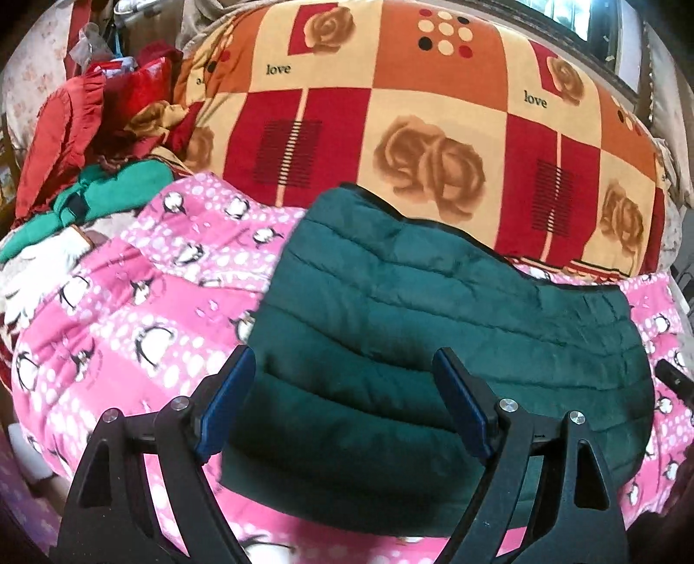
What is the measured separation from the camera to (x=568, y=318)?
0.657 ft

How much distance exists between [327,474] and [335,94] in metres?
0.547

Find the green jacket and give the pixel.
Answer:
(434,347)

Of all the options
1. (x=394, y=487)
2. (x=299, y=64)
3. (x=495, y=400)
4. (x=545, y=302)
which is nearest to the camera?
(x=495, y=400)

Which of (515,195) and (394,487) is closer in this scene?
(394,487)

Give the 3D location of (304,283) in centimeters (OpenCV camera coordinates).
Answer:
(-2.7, 0.0, 18.3)

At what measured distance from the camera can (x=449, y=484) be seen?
10.9 centimetres

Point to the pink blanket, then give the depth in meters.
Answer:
[130, 313], 0.258 meters

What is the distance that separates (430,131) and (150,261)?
19.49 inches

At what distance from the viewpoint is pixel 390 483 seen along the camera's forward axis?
0.366ft

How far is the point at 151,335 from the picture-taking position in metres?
0.231

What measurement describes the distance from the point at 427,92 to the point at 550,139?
0.264 metres

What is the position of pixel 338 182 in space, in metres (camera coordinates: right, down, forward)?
(-0.010, -0.177, 0.444)

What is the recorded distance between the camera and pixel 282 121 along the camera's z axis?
0.443 m

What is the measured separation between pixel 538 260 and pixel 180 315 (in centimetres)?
58.4

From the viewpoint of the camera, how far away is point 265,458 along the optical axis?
11.5 centimetres

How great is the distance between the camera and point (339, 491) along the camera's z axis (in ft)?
0.361

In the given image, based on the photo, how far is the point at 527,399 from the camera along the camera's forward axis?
135 mm

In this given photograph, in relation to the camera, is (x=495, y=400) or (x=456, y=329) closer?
(x=495, y=400)
